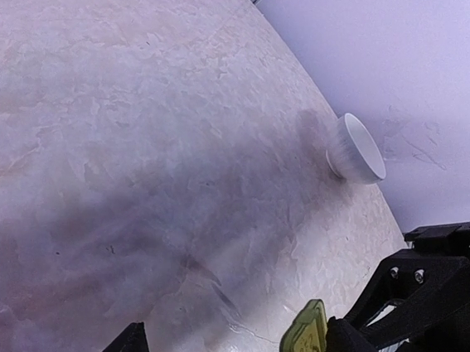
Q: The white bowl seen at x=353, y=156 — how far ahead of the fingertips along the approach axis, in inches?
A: Still 12.2 in.
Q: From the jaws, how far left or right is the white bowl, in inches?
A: Around 6.7 in to the right.
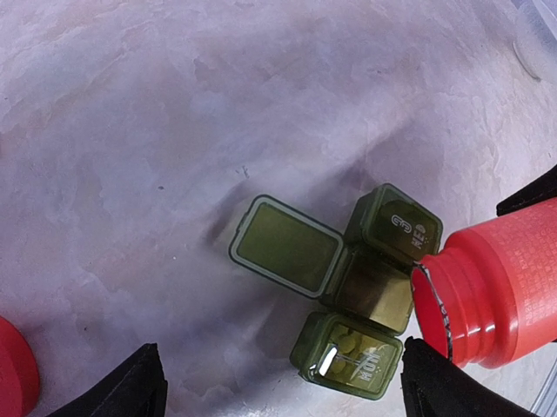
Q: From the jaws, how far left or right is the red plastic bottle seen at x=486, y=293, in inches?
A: Around 2.3 in to the right.
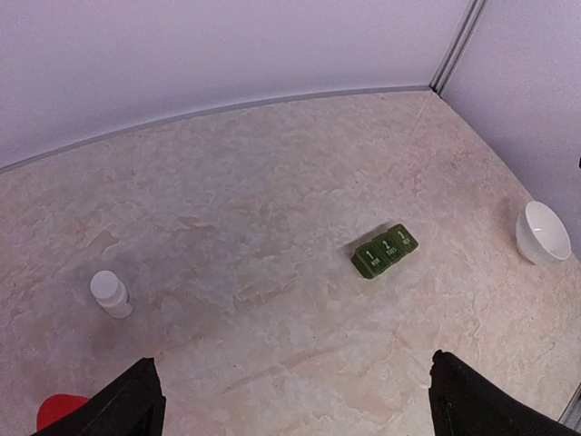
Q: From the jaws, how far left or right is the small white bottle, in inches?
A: Around 6.8 in to the left.
